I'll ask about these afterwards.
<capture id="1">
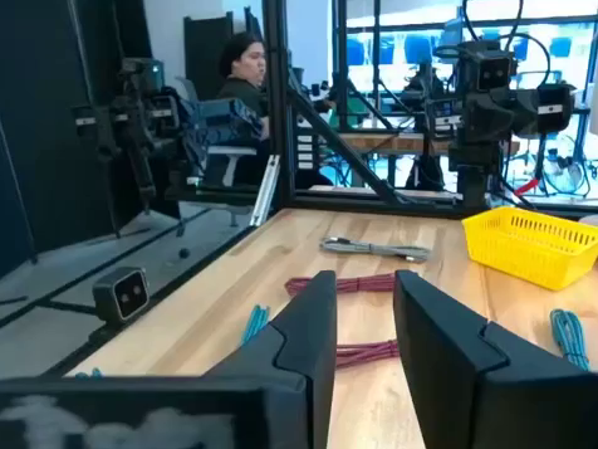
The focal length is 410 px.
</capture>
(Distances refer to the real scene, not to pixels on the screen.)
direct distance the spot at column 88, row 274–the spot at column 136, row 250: 0.4 m
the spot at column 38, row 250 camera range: 2.6 m
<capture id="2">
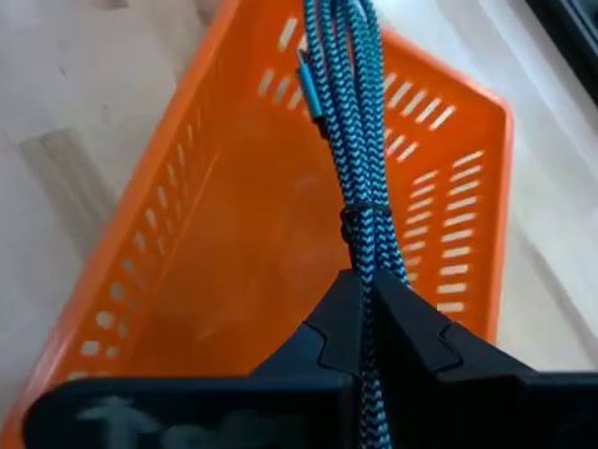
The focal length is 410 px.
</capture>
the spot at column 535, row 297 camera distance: 0.2 m
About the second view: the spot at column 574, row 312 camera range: 0.2 m
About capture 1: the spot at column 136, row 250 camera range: 2.9 m
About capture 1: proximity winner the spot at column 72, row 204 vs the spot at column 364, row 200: the spot at column 364, row 200
